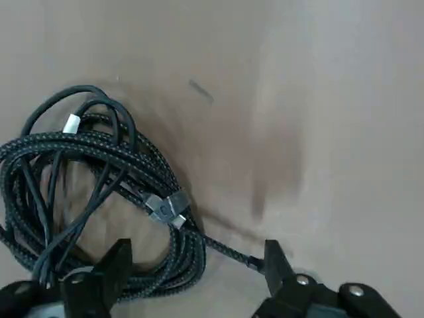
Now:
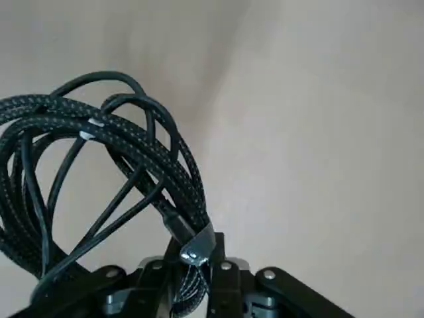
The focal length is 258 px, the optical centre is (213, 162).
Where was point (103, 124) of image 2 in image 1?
moved
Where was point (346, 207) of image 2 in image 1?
out of view
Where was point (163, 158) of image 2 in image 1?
moved
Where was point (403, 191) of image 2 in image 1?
out of view
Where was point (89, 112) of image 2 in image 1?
moved
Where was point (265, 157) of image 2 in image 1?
out of view
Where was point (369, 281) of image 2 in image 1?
out of view
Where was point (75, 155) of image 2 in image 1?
moved
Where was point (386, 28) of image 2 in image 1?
out of view
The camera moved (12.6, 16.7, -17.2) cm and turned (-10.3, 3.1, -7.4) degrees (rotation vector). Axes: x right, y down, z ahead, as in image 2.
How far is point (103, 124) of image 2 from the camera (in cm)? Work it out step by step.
Match in image 1: it moved, so can't triangulate
Depth by eye ≈ 13.9 cm
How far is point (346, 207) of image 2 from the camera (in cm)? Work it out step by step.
Match in image 1: out of view, so can't triangulate
Depth by eye ≈ 40.7 cm
